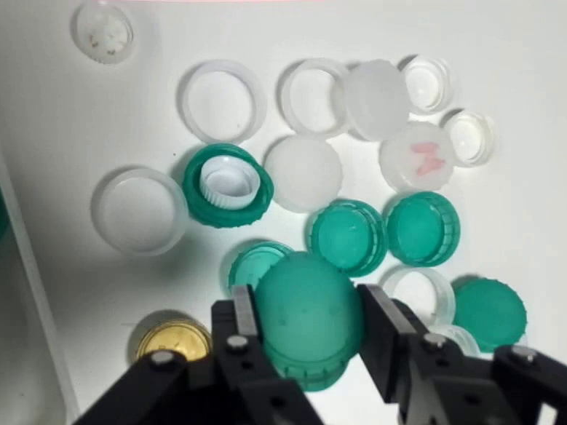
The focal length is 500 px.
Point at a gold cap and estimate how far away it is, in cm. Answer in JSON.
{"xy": [179, 338], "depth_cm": 23.4}
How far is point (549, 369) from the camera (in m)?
0.114
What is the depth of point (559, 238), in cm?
29.5
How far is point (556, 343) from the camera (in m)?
0.293
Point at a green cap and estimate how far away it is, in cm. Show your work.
Position in the image: (310, 320)
Edge pixels: (258, 284), (355, 354)
Span in pixels = sqrt((355 - 258)**2 + (354 - 284)**2) = 120 px
Real span ~ 3.7 cm
Depth = focal length * real span / span in pixels = 500 * 3.7 / 120 = 15.4 cm
